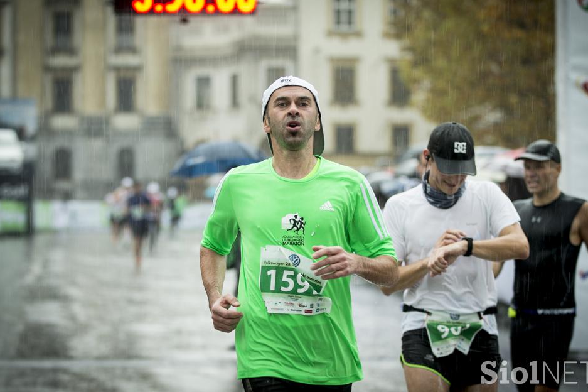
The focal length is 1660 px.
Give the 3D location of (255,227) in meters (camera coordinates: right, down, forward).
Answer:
(-0.15, 0.13, 6.67)

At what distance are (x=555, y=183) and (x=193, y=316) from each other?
15.0 m

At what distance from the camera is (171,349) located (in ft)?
62.5

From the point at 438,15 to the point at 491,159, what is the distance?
20142 millimetres

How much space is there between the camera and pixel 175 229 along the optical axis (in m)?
71.3

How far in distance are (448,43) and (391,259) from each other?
37369mm

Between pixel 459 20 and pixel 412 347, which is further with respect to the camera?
pixel 459 20

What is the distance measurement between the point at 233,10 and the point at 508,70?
25040 mm

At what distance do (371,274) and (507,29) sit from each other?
101ft

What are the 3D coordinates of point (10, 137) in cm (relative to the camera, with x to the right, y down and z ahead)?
(-1037, -213, 6072)

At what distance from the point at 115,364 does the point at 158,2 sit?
388 cm

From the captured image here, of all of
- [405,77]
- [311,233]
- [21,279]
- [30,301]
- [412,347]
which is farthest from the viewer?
[405,77]

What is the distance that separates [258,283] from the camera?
6.63 metres

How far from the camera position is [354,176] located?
6862 millimetres

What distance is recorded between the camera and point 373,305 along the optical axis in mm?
25705

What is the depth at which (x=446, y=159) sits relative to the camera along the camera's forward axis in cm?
839

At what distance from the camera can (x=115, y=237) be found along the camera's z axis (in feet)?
191

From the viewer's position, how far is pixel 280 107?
22.3 feet

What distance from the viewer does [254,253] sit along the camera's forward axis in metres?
6.67

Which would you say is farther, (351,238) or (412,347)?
(412,347)

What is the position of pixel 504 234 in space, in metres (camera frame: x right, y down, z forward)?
(1.07, 0.19, 8.40)

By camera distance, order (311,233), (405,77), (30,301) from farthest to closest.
1. (405,77)
2. (30,301)
3. (311,233)

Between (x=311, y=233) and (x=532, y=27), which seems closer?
(x=311, y=233)
